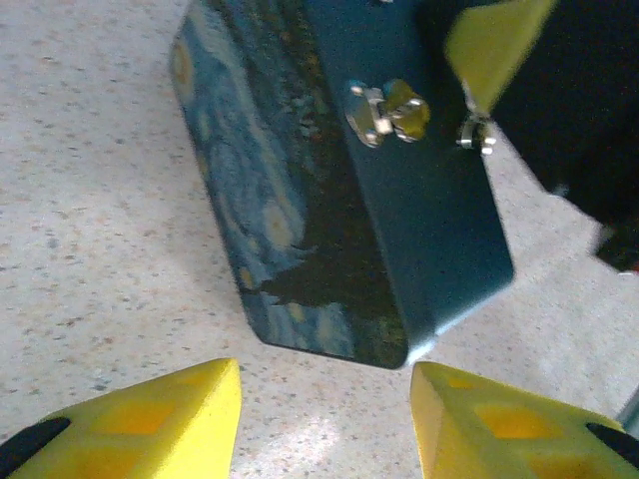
left or right for the dark blue tin seen at [419, 230]
Format: JSON
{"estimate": "right"}
How far ahead along the tool axis is the dark blue tin seen at [419, 230] from the TCP? I need it in cm. Format: JSON
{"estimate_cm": 5.5}
Determine the vertical component, in the gripper camera image, of the dark blue tin seen at [419, 230]'s offset from the gripper's pointing line. I need it in cm. Format: JSON Count down as positive.
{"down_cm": -1.4}
